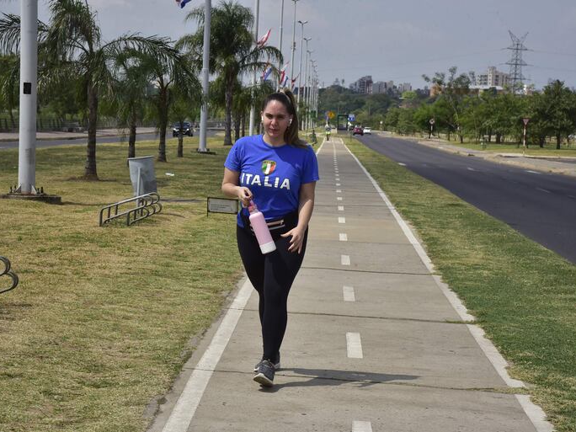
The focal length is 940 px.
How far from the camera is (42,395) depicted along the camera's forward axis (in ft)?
19.2

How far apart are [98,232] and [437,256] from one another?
5318mm

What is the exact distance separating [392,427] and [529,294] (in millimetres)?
5669

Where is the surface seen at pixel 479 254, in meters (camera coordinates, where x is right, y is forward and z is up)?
(2.91, 14.26, -0.59)

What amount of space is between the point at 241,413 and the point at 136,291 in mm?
4338

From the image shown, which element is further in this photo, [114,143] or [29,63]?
[114,143]

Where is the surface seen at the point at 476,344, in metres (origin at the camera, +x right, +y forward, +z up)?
(1.61, 8.02, -1.09)

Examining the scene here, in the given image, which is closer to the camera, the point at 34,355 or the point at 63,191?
the point at 34,355

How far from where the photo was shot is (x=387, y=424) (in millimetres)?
5643

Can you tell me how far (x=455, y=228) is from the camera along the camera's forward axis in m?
18.1

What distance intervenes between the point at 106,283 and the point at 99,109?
21.8 m

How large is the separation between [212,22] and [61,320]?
46967mm

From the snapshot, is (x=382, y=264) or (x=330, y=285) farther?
(x=382, y=264)

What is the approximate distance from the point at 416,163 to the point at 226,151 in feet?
37.3

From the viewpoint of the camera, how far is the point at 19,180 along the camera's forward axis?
1920 cm

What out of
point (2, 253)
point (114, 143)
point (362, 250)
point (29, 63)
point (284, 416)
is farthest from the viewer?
point (114, 143)

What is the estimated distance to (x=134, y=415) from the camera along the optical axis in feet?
18.2

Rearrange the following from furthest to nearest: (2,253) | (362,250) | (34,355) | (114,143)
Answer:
1. (114,143)
2. (362,250)
3. (2,253)
4. (34,355)

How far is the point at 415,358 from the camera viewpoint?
7.41 metres

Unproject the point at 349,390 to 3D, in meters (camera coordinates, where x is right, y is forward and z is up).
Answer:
(0.42, 6.38, -1.19)

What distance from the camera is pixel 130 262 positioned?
11887 millimetres

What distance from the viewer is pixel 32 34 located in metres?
18.5

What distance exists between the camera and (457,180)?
37444 mm
